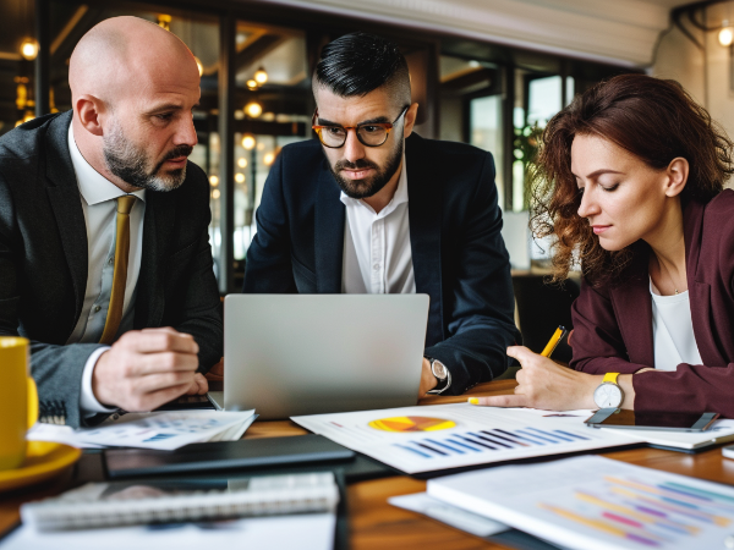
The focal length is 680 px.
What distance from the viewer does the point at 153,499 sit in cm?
59

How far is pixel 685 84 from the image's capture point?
6.23 m

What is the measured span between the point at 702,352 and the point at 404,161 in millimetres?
987

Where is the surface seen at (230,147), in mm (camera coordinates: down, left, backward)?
(-846, 903, -4514)

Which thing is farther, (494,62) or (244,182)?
(494,62)

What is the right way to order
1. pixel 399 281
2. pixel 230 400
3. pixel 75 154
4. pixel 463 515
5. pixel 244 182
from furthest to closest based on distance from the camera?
pixel 244 182 > pixel 399 281 > pixel 75 154 > pixel 230 400 > pixel 463 515

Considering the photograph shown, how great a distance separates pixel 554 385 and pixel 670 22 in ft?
20.2

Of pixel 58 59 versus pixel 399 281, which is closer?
pixel 399 281

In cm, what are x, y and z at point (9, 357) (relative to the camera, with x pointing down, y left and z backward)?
(8, 36, -68)

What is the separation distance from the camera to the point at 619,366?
1.41 metres

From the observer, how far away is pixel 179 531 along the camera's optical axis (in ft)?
1.85

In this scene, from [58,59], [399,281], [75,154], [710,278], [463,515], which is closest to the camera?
[463,515]

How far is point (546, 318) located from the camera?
2.06m

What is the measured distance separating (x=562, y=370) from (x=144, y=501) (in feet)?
2.64

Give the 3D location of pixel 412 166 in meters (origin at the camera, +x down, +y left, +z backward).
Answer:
(-0.31, -0.13, -1.97)

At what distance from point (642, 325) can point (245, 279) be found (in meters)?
1.10

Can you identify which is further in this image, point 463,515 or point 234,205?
point 234,205

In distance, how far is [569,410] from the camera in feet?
3.74

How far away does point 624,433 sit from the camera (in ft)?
3.04

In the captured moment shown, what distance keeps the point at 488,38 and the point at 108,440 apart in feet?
16.7

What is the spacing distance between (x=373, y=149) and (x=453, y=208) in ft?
0.93

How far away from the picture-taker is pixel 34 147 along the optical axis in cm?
152

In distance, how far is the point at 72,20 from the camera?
13.1 feet
